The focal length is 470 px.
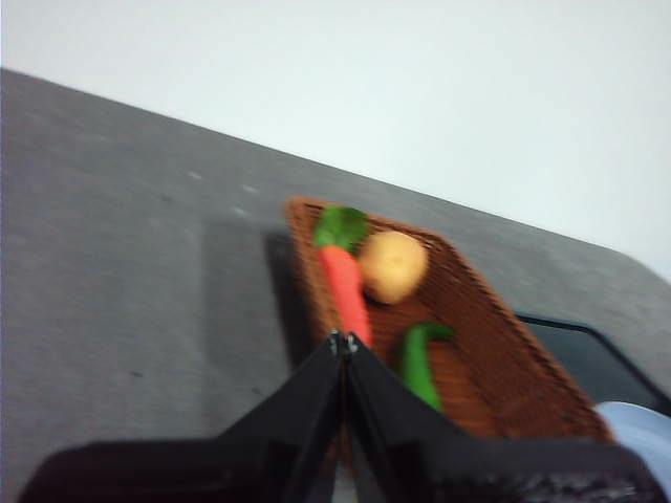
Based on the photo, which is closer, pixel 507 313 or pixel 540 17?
pixel 507 313

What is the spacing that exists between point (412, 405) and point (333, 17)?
68.9 centimetres

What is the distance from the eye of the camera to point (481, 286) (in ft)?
1.45

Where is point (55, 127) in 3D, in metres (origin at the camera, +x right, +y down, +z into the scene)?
(-0.310, -0.135, 0.515)

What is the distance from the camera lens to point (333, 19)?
2.221ft

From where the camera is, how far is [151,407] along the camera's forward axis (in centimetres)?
26.6

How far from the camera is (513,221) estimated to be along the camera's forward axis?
3.202 ft

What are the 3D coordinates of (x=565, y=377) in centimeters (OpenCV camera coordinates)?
(16.3, 9.2, 35.1)

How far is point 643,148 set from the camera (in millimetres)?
967

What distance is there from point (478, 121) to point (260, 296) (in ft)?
1.95

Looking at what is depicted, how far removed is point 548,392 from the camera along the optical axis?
0.35 meters

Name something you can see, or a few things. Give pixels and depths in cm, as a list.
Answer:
- brown wicker basket (524, 397): 35.9 cm
- green pepper (418, 362): 33.0 cm

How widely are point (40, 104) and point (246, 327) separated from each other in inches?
16.07

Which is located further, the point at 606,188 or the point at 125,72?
the point at 606,188

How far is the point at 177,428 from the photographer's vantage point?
0.26 metres

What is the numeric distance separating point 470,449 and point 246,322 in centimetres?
31.9

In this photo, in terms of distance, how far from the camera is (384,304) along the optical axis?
44.1cm

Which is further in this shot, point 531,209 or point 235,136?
point 531,209
